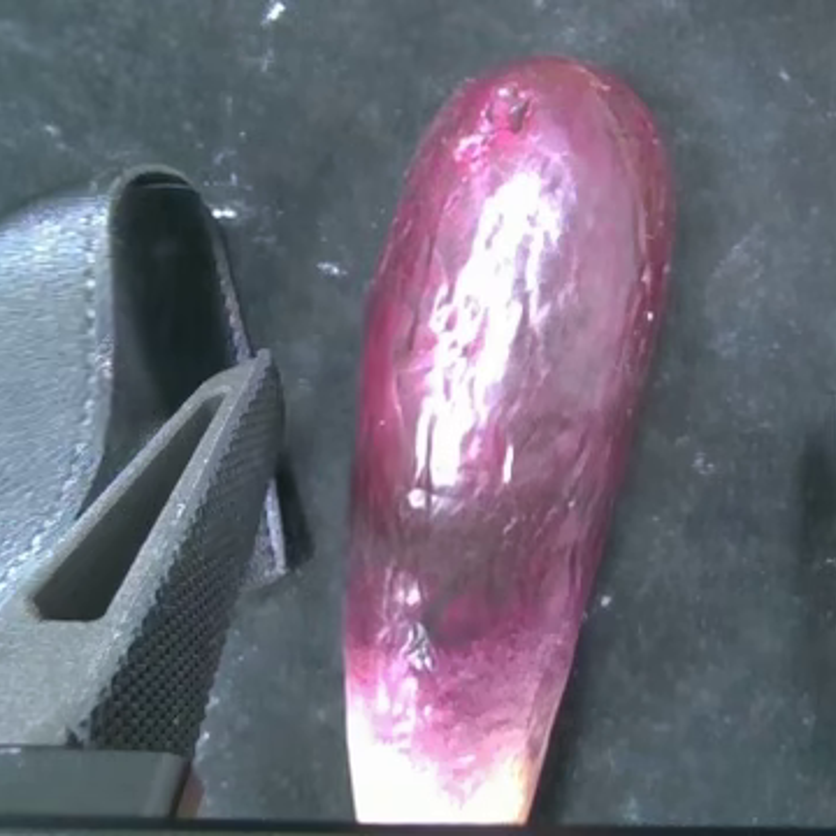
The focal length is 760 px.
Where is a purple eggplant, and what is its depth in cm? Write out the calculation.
Pixel: (493, 419)
Opposite edges: (358, 418), (622, 474)
Apparent size = √((622 - 358)² + (474 - 418)²) = 270 px
Actual size ≈ 4.1 cm
Distance from the camera = focal length · actual size / apparent size = 760 · 4.1 / 270 = 11.5 cm
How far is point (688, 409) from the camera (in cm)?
14.3
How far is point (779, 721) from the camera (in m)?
0.148
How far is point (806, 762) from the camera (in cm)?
14.9
